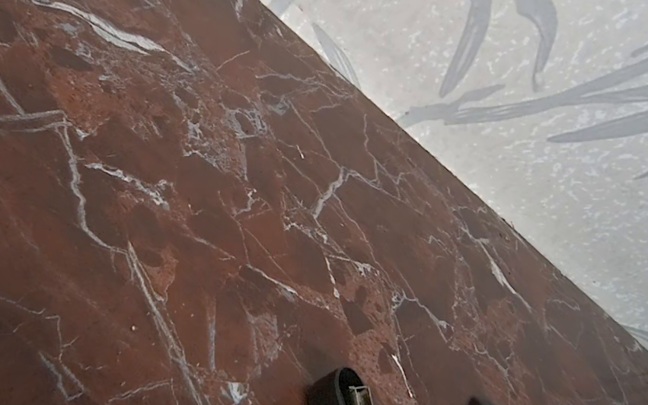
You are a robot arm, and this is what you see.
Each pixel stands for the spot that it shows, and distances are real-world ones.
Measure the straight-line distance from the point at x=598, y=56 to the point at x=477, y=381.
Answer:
0.343 m
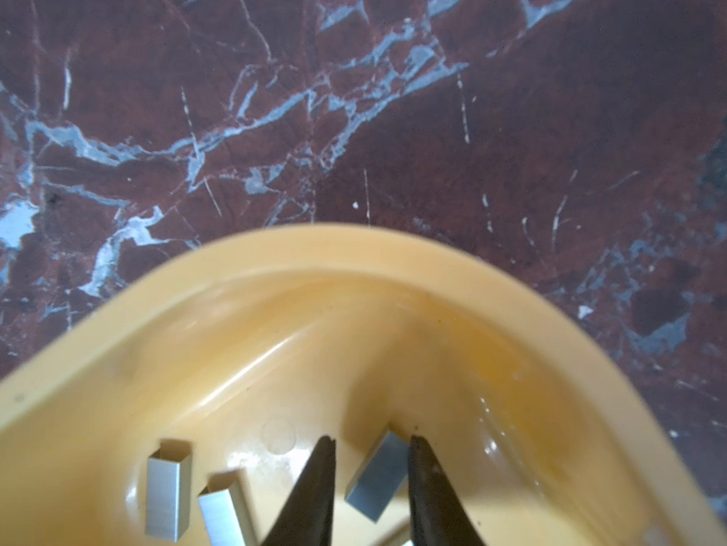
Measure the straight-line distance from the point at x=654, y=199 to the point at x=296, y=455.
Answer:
0.142 m
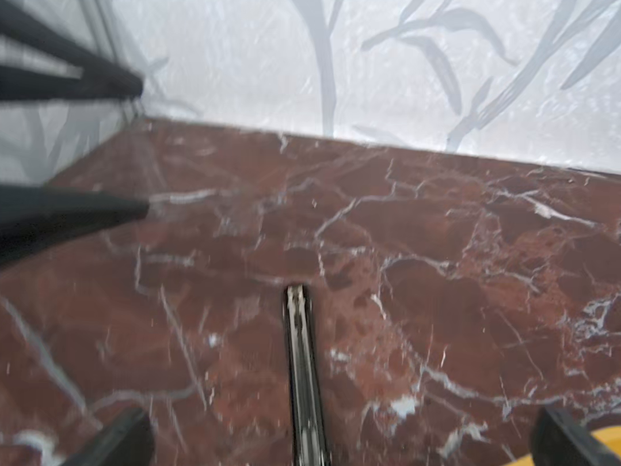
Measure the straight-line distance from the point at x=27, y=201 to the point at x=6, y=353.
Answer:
0.324 m
